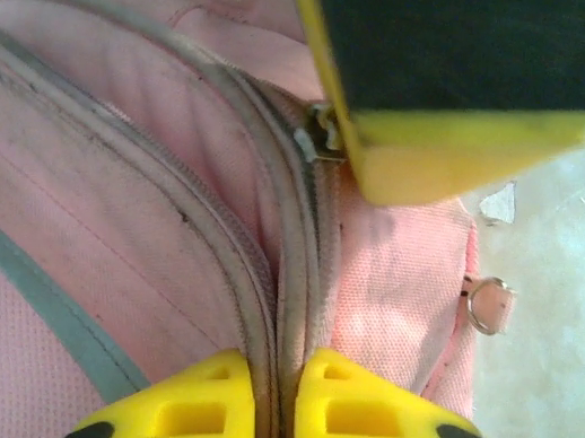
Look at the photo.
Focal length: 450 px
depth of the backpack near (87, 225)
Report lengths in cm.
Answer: 11.1 cm
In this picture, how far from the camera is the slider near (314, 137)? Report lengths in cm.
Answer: 9.2 cm
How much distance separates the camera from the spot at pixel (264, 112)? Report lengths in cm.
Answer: 9.6 cm
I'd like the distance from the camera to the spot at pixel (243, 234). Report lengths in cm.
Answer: 9.4 cm
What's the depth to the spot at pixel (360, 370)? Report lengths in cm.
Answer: 8.3 cm
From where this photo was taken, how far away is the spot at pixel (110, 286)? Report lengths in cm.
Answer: 10.8 cm
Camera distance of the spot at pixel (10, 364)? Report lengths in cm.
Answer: 10.6 cm
